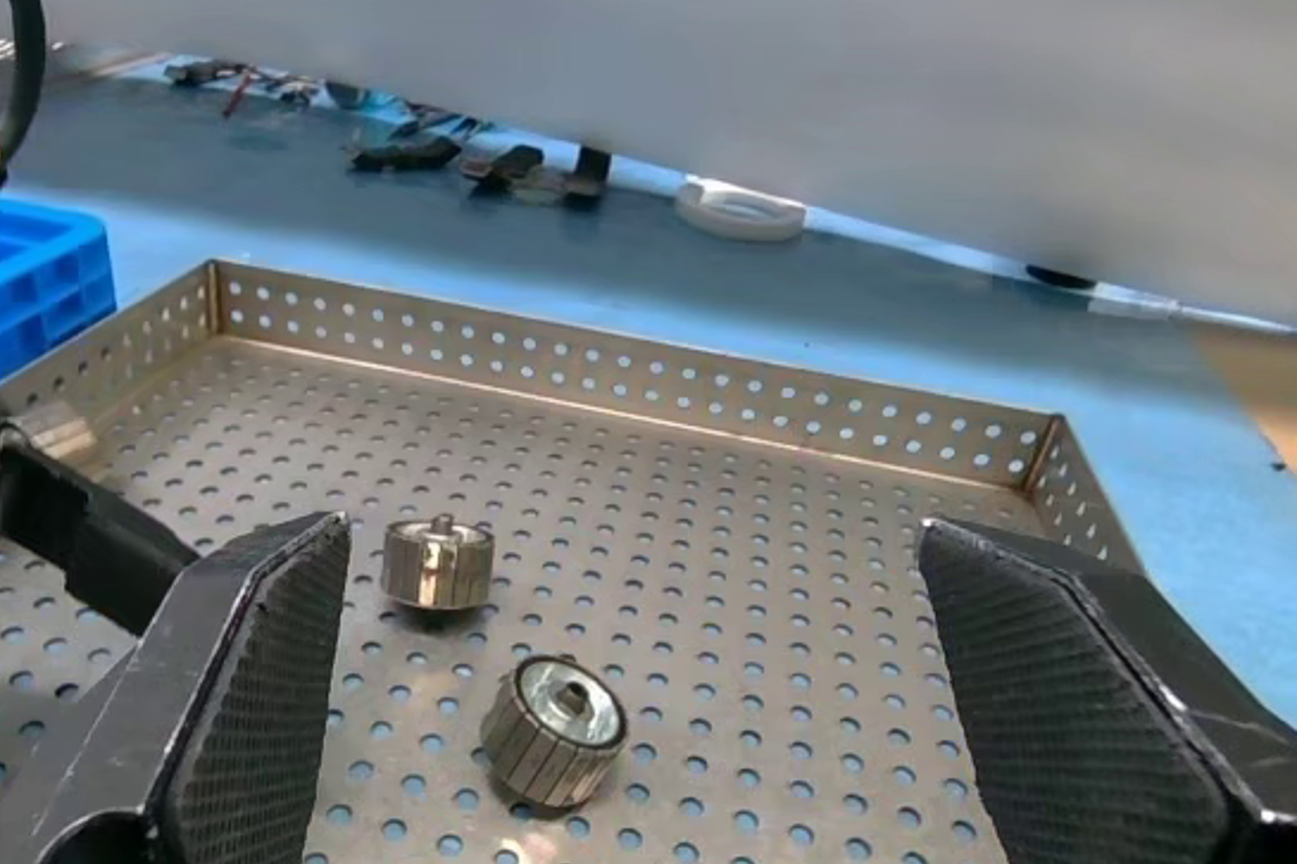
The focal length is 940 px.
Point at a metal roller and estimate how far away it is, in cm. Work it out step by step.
Location: (553, 727)
Opposite edges: (513, 792), (587, 672)
Apparent size = √((587 − 513)² + (792 − 672)²) = 141 px
Actual size ≈ 3.8 cm
Depth = focal length × actual size / apparent size = 940 × 3.8 / 141 = 25.3 cm
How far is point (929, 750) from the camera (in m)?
0.28
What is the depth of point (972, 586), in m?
0.09
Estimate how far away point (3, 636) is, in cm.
28.5
